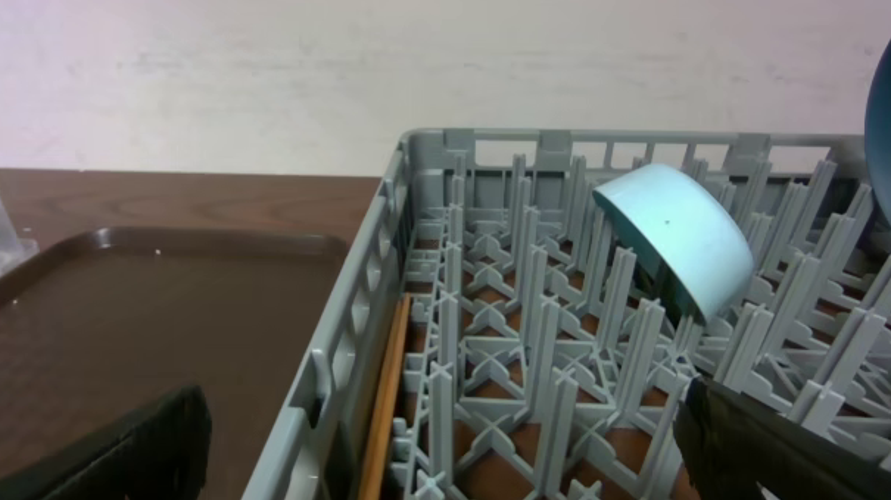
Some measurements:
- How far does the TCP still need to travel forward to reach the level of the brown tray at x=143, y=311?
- 25.5 centimeters
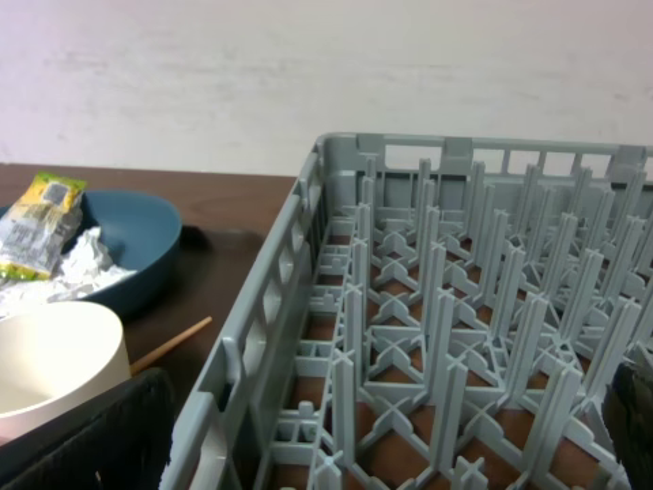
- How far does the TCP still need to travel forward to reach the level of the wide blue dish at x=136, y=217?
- 32.5 centimeters
